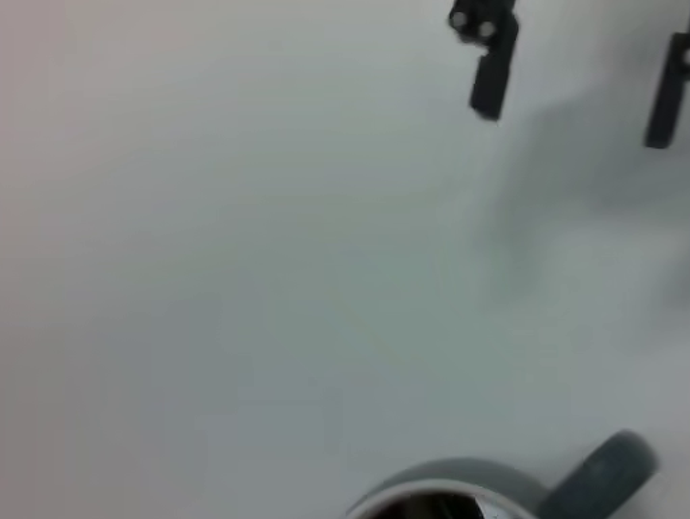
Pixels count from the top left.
Along the viewing direction, how far away is point x=116, y=392 (cm)? Just the number.
Answer: 36.4
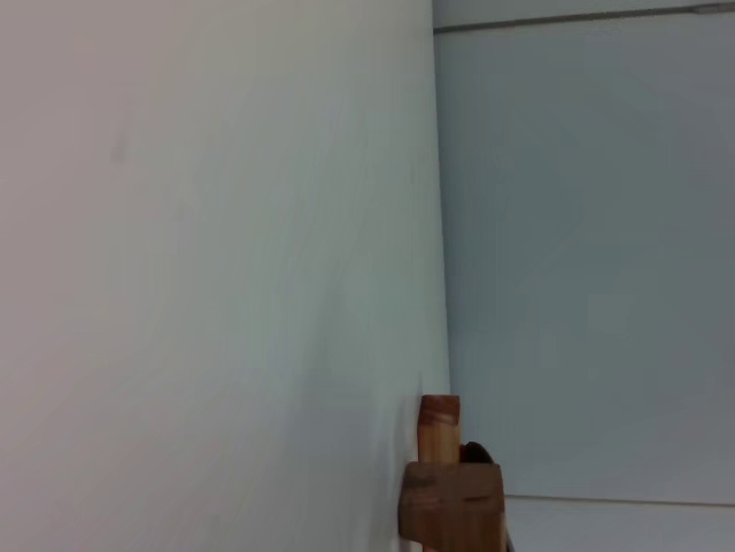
Along the viewing direction, how far away is the blocks at pixel x=450, y=500 (cm)? Just the number.
Answer: 20.1
